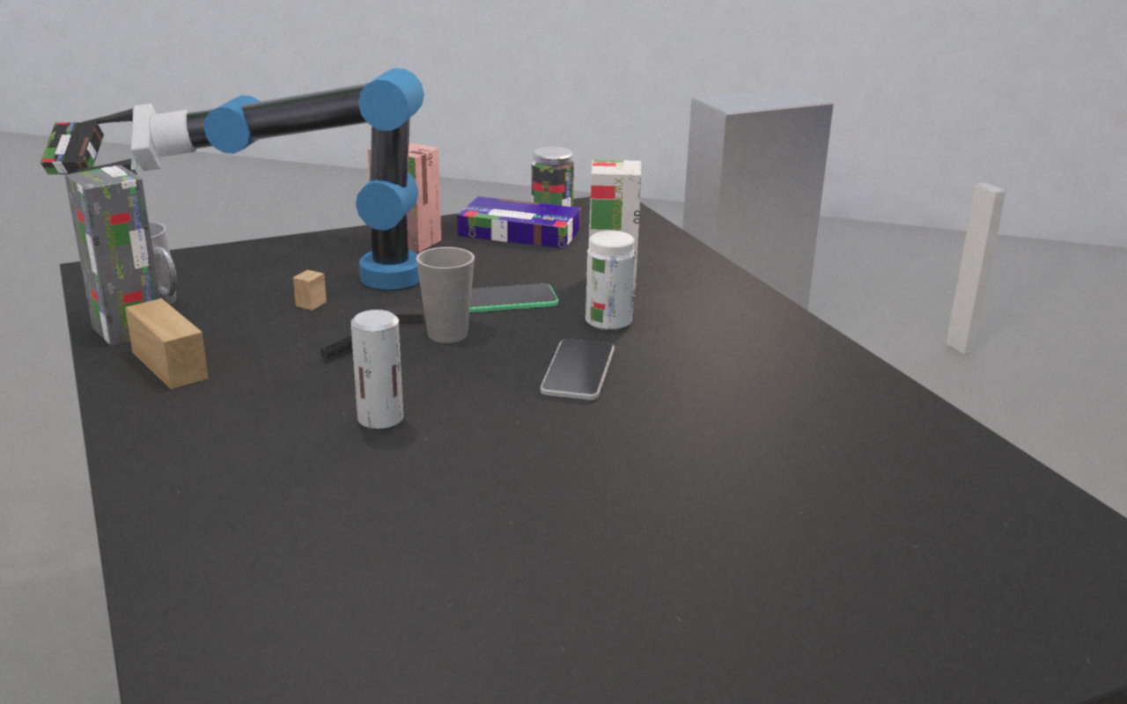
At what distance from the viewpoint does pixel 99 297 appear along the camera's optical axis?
149.0 centimetres

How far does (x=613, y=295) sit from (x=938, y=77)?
3.101m

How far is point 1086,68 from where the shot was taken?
4055mm

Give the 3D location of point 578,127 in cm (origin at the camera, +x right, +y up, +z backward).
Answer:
(6.3, 92.1, -464.6)

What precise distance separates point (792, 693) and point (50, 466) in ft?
7.616

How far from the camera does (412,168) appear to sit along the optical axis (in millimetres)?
1779

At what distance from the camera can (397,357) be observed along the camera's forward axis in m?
1.300

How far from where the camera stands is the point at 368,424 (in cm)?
132.1

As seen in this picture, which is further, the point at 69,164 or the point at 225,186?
the point at 225,186

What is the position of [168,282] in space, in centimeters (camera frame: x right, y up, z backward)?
(-56.5, 10.0, -162.3)

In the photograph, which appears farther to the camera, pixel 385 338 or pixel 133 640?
pixel 385 338

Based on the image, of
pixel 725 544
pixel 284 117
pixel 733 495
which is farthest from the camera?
pixel 284 117

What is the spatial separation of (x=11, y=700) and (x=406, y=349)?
1.152 meters

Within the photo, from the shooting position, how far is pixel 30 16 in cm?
510.2

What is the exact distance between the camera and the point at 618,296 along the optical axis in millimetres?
1556

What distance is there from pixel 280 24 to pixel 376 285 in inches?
137.31

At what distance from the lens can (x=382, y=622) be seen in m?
1.021

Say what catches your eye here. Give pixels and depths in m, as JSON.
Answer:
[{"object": "jar", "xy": [553, 176], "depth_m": 1.943}, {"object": "box", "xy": [519, 222], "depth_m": 1.867}]
